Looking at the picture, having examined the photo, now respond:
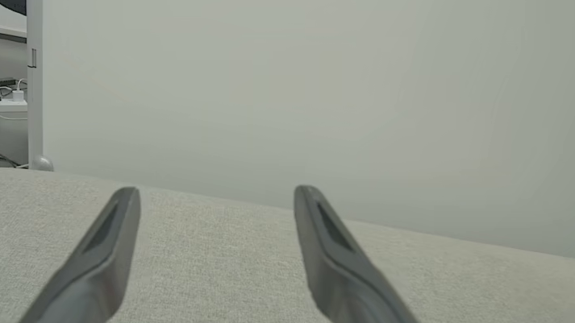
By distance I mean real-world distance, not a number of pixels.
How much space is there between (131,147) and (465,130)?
59.1cm

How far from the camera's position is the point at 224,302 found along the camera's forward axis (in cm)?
32.3

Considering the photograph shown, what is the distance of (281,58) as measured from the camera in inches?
26.51

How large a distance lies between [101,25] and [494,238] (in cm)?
82.2

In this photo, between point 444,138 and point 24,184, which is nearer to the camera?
point 24,184

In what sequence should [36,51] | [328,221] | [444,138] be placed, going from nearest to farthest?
[328,221] → [36,51] → [444,138]

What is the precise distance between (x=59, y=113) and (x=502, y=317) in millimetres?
724

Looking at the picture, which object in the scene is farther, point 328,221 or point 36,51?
point 36,51

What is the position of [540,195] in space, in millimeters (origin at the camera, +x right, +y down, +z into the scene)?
(446, 62, 802)

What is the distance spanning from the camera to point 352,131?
733 millimetres

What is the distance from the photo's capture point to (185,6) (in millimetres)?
627

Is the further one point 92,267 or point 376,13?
point 376,13

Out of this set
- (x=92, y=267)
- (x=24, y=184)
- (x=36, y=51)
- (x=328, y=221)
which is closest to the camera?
(x=92, y=267)

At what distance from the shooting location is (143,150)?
0.720 m

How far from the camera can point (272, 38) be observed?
0.659m

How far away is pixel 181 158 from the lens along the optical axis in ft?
2.396

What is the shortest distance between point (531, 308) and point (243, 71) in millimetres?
498

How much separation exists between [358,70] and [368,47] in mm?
39

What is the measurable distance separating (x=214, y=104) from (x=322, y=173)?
23.8cm

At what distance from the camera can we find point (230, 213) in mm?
477

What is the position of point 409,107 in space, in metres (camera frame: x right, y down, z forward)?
(0.199, -0.091, 0.721)

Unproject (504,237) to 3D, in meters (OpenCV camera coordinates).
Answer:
(0.404, 0.144, 0.835)

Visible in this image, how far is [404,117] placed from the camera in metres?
0.728
